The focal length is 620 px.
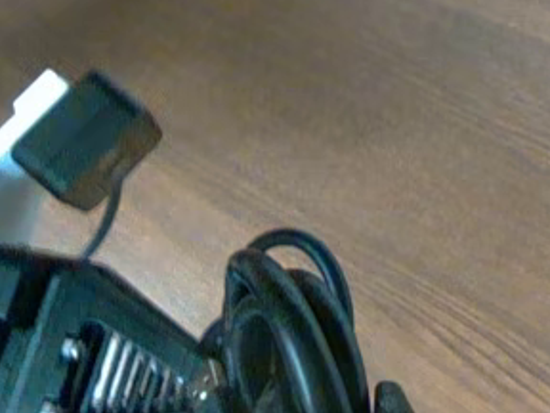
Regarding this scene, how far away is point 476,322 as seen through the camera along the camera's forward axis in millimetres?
447

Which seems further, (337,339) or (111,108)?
(111,108)

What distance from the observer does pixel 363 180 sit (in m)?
0.528

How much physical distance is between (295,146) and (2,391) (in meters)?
0.395

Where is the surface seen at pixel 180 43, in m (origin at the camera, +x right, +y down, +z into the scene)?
(-0.099, -0.175, 0.675)

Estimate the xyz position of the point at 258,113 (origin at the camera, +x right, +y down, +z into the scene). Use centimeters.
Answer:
(-1.4, -8.9, 59.8)

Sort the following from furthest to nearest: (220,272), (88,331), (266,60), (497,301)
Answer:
(266,60) → (220,272) → (497,301) → (88,331)

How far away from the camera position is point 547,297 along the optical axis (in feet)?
1.425

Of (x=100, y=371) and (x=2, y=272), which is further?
(x=100, y=371)

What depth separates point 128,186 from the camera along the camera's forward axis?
0.625 m

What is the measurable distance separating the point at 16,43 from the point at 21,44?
0.45 inches

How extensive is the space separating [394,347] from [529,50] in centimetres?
27.9

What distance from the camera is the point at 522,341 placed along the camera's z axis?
43.1cm

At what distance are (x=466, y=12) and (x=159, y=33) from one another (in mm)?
333

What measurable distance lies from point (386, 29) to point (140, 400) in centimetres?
45.6

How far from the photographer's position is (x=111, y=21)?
72.9 centimetres

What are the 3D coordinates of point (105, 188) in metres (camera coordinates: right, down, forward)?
(-0.062, -0.007, 0.240)

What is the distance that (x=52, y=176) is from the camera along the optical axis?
0.215m

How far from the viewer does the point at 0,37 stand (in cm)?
79.3

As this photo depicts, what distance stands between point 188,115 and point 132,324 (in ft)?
1.427

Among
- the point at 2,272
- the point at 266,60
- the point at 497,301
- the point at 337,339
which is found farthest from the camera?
the point at 266,60

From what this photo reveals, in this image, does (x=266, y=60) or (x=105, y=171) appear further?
(x=266, y=60)

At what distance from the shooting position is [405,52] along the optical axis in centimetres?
56.2
